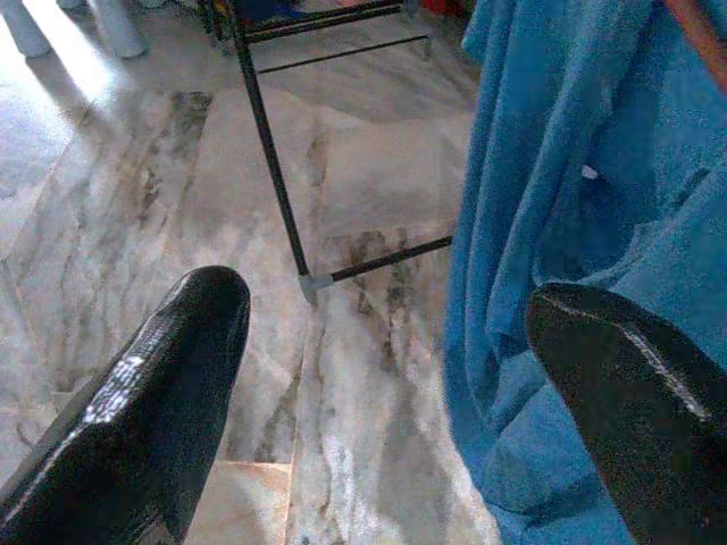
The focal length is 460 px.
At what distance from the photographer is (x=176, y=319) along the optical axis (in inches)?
2.85

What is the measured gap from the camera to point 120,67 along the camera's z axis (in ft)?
3.798

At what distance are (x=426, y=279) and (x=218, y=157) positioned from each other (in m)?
0.535

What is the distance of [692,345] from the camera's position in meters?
0.069

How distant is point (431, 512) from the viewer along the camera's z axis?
67.2 cm

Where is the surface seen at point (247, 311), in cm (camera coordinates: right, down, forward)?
(-2.6, 0.8, 9.8)

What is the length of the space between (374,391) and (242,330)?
2.261 feet

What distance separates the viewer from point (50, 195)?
0.956 meters

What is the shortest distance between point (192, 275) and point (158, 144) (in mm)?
1078

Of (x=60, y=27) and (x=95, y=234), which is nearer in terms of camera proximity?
(x=95, y=234)

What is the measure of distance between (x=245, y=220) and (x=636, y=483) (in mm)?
916

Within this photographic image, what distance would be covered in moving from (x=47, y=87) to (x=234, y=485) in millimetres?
1061

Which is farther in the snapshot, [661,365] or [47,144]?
[47,144]

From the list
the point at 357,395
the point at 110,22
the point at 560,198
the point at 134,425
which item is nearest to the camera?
the point at 134,425

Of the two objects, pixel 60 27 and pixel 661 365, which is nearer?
pixel 661 365

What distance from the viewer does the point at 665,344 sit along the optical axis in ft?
0.226

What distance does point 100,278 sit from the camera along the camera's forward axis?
86.2 centimetres

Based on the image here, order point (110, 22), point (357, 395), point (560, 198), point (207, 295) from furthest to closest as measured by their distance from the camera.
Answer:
point (110, 22) → point (357, 395) → point (560, 198) → point (207, 295)

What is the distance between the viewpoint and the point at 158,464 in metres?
0.060

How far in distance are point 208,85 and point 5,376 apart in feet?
2.493

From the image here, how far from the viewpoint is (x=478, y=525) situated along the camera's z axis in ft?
2.189

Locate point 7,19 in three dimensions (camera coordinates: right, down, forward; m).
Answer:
(-0.855, -0.597, 1.086)

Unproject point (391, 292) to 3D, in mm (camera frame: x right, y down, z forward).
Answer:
(41, 37, 850)
